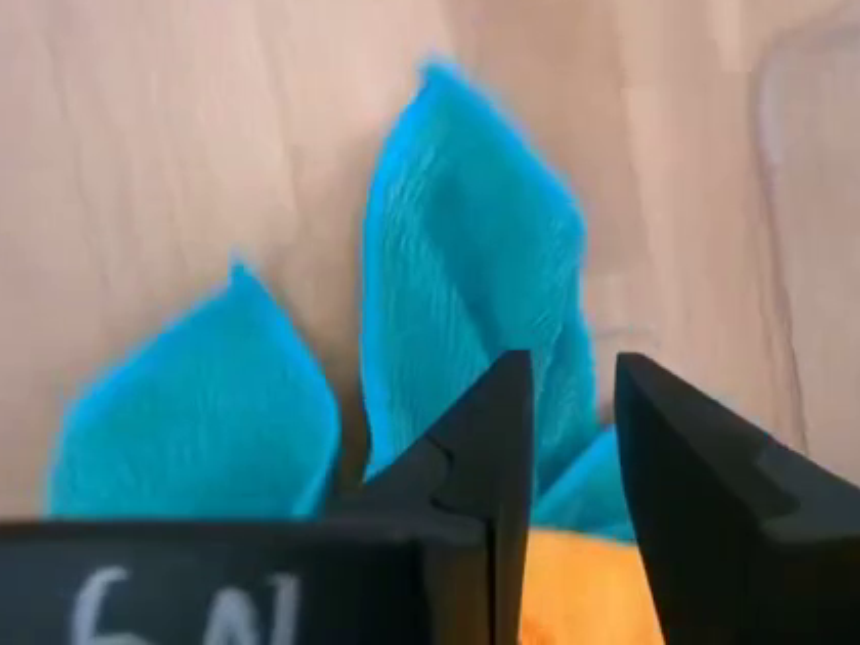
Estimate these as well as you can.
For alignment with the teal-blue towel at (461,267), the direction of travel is left.
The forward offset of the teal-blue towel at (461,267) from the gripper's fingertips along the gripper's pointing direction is 6.0 cm.
